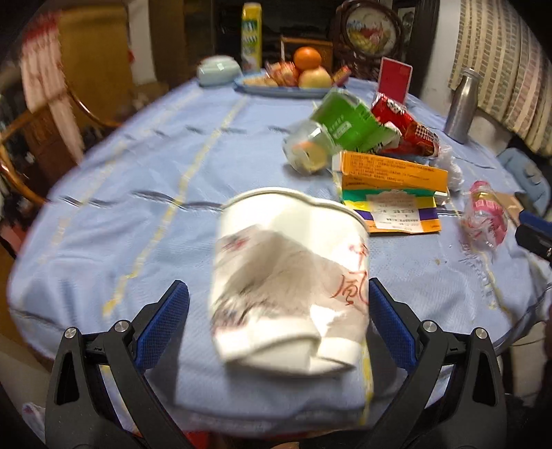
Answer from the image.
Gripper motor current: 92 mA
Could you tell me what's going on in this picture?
A black gripper with blue pads reaches over a table covered in a blue cloth, with a white cup close by and assorted packaging and fruit further back.

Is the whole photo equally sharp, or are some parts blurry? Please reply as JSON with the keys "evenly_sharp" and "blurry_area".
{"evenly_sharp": false, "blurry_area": "left side"}

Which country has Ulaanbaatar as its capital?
Ulaanbaatar is the capital of Mongolia.

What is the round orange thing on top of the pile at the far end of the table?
It looks like an orange fruit.

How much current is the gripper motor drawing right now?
The gripper motor is drawing 92 mA.

Which is further off, the spot at pixel (439, 269) or the spot at pixel (270, 195)? Answer in a sentence.
It would be the spot at pixel (439, 269).

Relative to the desk at (145, 193), how far back does the spot at pixel (243, 151) sit? Tell me briefly.
Close to 5.7 cm.

what depth is the crushed paper cup at (290, 276) at
Tell me briefly.
Approximately 8.9 cm.

